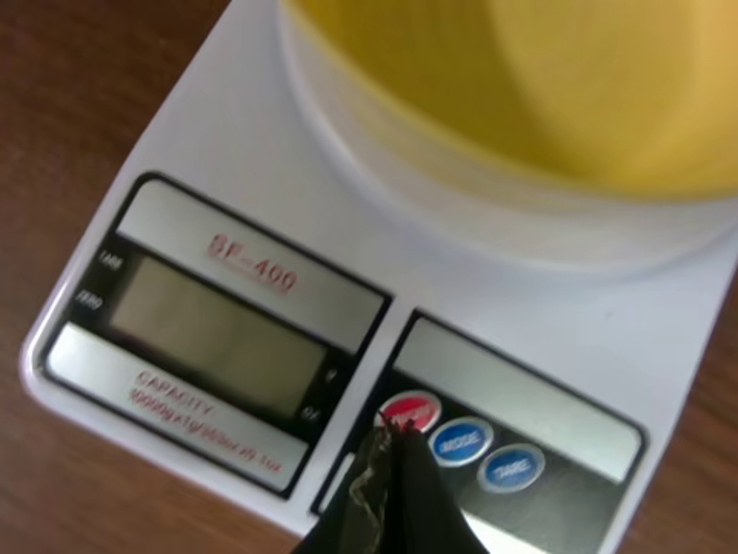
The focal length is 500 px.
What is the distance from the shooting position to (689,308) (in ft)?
0.41

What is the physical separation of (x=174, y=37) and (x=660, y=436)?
17.6 centimetres

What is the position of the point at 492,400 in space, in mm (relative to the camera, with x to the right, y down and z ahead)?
(31, 30, 121)

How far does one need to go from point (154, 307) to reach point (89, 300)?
1.5 centimetres

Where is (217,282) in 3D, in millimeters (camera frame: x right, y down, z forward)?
(-36, 1, 123)

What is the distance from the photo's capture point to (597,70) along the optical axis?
0.372 ft

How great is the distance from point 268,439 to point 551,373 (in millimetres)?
71

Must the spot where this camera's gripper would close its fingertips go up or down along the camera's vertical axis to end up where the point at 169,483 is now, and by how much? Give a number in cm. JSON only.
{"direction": "down", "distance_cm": 2.1}

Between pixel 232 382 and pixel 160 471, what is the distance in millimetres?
37

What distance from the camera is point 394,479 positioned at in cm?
7.1

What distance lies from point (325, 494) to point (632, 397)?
8.0 cm

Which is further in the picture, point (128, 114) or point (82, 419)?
point (128, 114)

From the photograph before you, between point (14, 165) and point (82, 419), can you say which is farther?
point (14, 165)

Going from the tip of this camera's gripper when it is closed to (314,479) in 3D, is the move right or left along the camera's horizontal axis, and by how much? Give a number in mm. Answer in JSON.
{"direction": "left", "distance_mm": 19}

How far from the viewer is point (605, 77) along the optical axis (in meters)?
0.11

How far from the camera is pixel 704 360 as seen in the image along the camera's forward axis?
14.6 cm

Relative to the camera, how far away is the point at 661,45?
0.11 meters

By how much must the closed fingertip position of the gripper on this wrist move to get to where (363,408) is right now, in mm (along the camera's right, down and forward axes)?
(-7, -2, 27)

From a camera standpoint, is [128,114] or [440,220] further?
[128,114]

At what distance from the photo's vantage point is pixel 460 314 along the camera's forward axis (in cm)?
12.2

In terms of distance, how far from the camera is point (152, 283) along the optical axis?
12.4 cm

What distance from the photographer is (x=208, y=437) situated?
122 millimetres

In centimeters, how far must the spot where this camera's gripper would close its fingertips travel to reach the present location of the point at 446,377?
3.1

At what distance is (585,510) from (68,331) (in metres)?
0.13

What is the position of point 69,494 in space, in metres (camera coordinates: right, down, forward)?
(-0.077, 0.057, 0.134)
